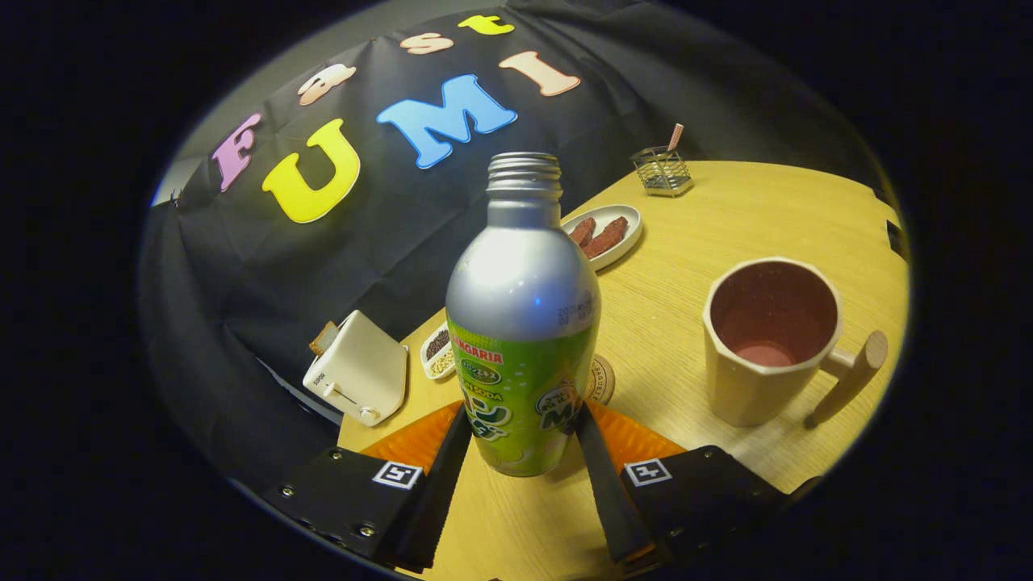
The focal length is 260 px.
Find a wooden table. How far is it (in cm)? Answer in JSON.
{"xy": [725, 218], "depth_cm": 29.5}
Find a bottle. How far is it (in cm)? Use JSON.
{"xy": [523, 323], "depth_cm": 8.3}
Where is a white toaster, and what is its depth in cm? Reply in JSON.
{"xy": [359, 366], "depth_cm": 32.8}
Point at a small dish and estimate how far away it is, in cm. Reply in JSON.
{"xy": [440, 354], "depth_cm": 41.4}
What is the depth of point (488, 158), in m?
0.613
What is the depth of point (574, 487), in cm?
15.4
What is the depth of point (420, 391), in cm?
38.2
